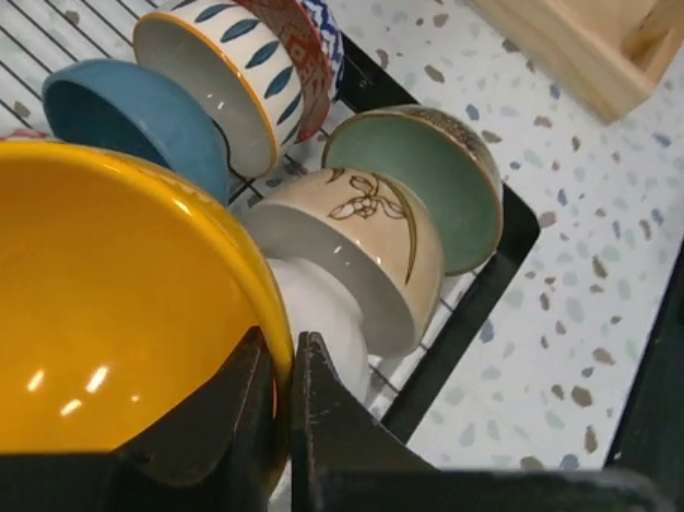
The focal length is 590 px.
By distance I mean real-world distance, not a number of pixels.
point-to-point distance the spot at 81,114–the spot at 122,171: 20.9 centimetres
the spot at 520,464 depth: 40.6 centimetres
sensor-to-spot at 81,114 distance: 29.9 centimetres
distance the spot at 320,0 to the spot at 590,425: 34.8 centimetres
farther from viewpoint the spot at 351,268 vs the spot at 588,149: the spot at 588,149
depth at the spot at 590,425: 43.5 centimetres
